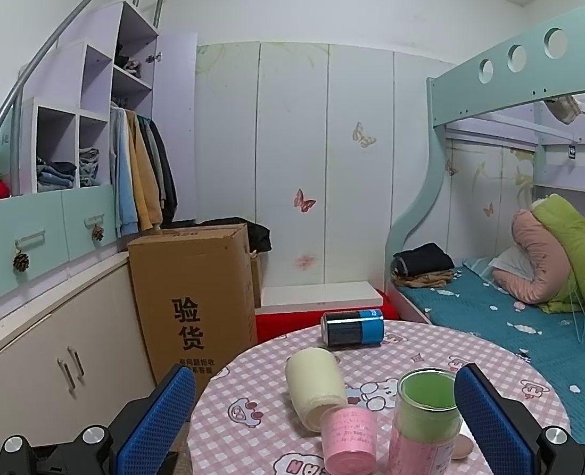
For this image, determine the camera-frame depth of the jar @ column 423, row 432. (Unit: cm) About 22.4 cm.
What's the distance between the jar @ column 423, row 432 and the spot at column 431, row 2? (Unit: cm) About 244.8 cm.
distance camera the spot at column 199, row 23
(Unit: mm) About 1643 mm.
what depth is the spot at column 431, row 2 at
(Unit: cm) About 166.8 cm.
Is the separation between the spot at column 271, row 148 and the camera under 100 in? Yes.
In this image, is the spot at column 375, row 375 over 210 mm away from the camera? Yes.
